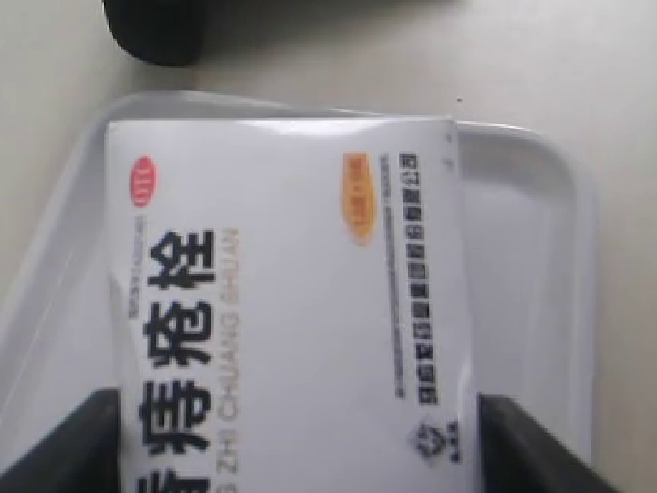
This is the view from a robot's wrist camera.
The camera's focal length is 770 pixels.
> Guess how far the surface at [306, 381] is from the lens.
4.0 inches
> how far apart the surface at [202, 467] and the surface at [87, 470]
0.6 inches
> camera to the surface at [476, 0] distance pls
13.3 inches
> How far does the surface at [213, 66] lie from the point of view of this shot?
13.0 inches
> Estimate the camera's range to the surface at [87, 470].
3.5 inches
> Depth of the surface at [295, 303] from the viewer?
4.1 inches
